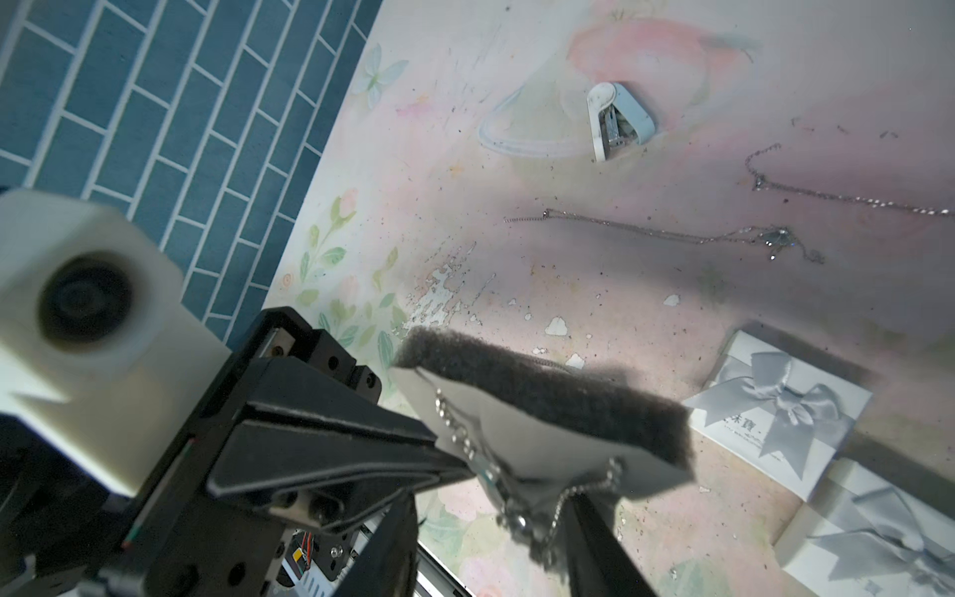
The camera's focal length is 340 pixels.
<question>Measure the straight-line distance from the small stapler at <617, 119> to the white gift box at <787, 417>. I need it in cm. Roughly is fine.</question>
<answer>Approximately 27 cm.</answer>
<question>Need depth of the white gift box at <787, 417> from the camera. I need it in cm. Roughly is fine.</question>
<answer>Roughly 22 cm from the viewpoint.</answer>
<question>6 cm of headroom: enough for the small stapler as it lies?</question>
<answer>yes</answer>
